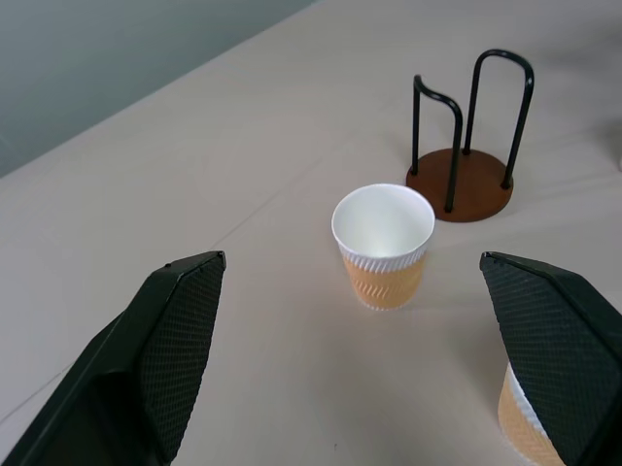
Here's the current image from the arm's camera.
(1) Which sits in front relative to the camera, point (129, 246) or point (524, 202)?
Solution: Point (524, 202)
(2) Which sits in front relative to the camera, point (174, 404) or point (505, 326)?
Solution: Point (174, 404)
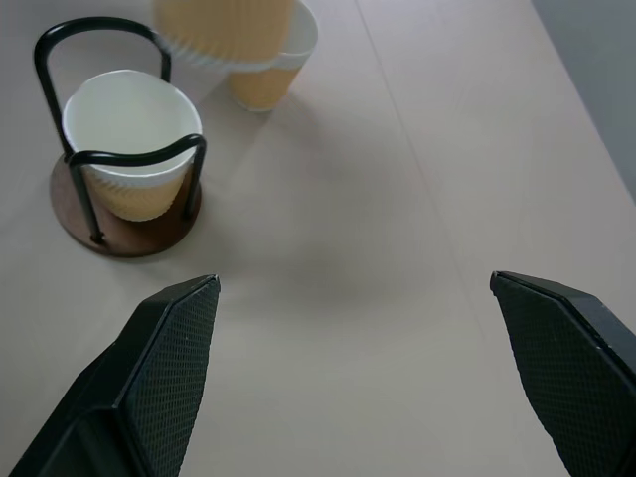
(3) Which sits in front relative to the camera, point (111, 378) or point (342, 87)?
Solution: Point (111, 378)
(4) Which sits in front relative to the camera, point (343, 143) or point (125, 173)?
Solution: Point (125, 173)
